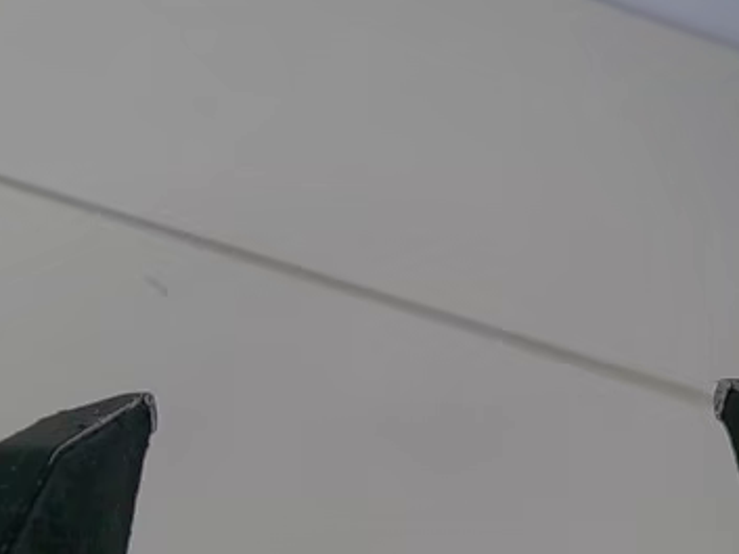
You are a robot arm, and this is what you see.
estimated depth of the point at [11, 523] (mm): 66
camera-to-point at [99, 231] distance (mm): 221
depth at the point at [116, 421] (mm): 89
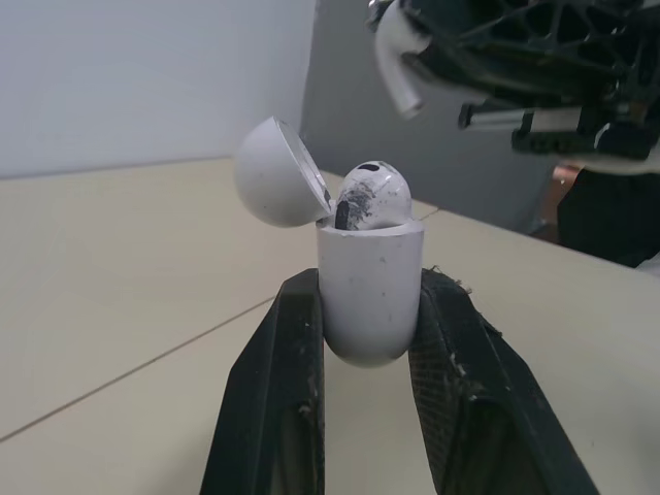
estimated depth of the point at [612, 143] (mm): 108
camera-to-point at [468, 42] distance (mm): 78
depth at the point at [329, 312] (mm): 78
